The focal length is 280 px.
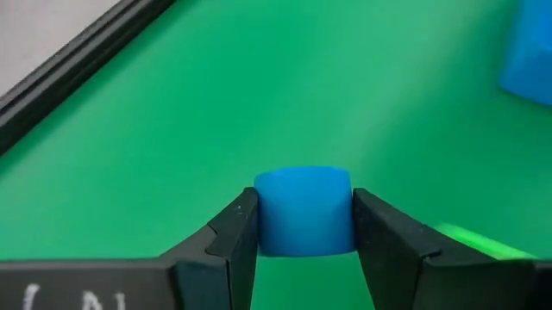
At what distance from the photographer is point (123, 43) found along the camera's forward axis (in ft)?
0.813

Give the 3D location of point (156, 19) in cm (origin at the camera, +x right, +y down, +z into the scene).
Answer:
(-11.5, -13.0, 26.1)

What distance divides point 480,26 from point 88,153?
0.356 m

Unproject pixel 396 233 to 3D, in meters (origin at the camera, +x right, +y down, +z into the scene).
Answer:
(0.030, 0.019, 0.070)

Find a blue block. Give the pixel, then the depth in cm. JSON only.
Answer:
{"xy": [303, 211], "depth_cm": 9.8}

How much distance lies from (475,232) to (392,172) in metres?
0.068

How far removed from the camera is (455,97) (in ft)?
0.747

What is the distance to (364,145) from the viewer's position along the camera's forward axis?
214 mm

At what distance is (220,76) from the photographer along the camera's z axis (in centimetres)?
23.8

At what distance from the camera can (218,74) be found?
238 mm

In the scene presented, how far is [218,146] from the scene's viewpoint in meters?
0.216

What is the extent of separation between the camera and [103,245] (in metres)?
0.191

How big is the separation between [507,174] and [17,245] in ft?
1.164

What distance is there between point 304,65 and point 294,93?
3.0 centimetres

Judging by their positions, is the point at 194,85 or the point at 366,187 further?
the point at 194,85

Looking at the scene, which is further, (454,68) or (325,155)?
(454,68)

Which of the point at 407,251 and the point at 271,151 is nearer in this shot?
the point at 407,251

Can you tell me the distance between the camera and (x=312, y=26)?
256mm
